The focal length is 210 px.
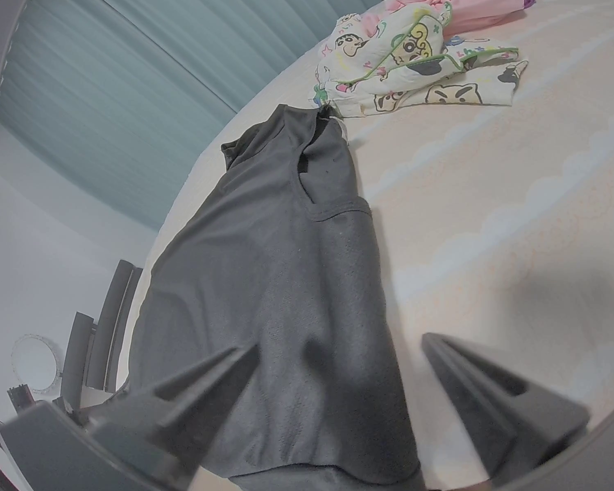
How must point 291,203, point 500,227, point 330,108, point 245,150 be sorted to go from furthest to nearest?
point 245,150, point 330,108, point 291,203, point 500,227

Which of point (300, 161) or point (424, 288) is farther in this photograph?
point (300, 161)

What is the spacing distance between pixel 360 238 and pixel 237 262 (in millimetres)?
144

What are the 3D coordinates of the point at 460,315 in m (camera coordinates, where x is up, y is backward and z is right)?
(-0.032, -0.076, 0.066)

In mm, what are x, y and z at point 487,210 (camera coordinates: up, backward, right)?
(17, -83, 91)

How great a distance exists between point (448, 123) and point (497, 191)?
2.97 inches

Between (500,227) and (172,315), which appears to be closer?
(500,227)

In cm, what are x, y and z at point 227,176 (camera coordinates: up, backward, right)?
(12.2, -36.4, -14.6)

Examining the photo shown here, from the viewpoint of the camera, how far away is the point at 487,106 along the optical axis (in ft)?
0.34

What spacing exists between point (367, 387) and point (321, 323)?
0.137 feet

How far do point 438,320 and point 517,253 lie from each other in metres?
0.05

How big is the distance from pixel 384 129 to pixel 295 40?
1544 mm

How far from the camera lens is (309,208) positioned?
0.17 metres

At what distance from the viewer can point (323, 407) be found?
0.09m

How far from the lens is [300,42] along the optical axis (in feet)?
3.51

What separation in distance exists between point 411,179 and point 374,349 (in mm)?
106

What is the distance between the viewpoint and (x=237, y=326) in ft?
0.55

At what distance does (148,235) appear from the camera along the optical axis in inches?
84.43

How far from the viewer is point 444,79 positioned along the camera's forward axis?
0.412 feet

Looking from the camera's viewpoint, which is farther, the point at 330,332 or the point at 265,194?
the point at 265,194

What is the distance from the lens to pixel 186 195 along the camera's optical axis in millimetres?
763

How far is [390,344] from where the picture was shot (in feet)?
0.28

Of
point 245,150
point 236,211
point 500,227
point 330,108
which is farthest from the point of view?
point 245,150
